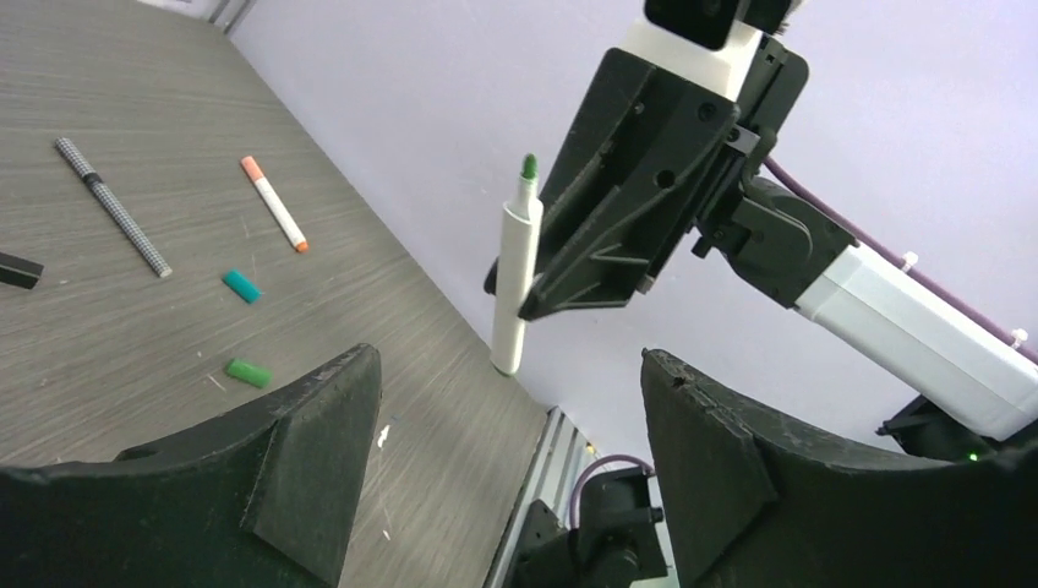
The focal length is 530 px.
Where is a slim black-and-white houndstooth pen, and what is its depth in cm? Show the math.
Location: (85, 170)
Endpoints: (58, 138), (168, 275)
Size in pixels = √((168 - 58)² + (275 - 138)²) = 176 px
Real size ≈ 13.3 cm
Distance = focal length × real size / size in pixels = 530 × 13.3 / 176 = 40.1 cm
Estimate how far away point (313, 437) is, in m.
0.101
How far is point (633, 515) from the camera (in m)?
0.421
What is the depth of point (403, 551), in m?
0.410
